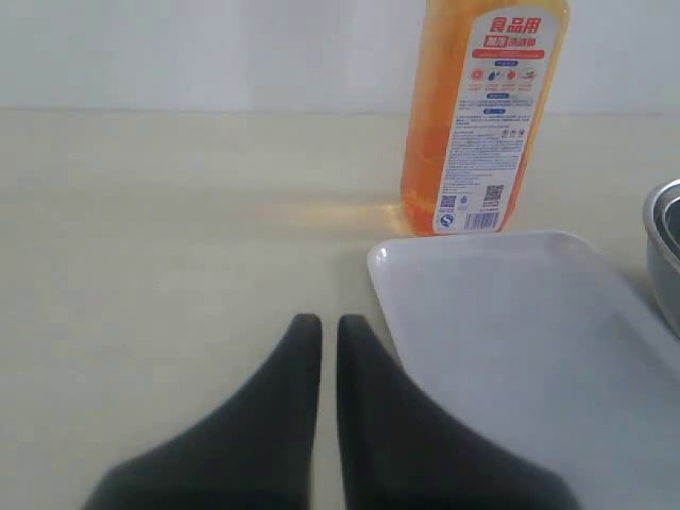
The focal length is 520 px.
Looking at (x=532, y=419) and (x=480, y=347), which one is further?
(x=480, y=347)

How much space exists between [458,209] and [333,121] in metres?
0.285

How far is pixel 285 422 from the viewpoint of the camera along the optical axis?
7.1 centimetres

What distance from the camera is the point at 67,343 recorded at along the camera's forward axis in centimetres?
33.9

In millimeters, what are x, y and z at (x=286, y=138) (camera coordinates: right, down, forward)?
(-59, -106, 602)

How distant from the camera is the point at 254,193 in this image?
50.0 centimetres

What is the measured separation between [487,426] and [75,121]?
1.778ft

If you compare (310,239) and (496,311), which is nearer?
(496,311)

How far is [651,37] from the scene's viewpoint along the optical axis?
2.157ft

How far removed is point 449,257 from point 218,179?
240mm

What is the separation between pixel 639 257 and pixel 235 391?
350 millimetres

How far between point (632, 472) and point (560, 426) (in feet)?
0.133

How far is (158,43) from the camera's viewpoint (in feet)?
1.940

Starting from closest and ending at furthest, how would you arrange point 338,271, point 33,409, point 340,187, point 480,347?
point 33,409
point 480,347
point 338,271
point 340,187

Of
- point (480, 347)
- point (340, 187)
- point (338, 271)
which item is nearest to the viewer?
point (480, 347)

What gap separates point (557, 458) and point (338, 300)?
17.0 cm

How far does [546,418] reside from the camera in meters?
0.310

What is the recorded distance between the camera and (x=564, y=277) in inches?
16.38

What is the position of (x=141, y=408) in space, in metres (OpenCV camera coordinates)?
(-0.113, 0.102, 0.303)

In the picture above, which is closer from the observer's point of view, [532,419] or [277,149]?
[532,419]

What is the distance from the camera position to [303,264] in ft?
1.370

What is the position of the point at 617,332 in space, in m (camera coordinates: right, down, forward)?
(0.196, 0.071, 0.370)

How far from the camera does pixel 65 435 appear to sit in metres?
0.287
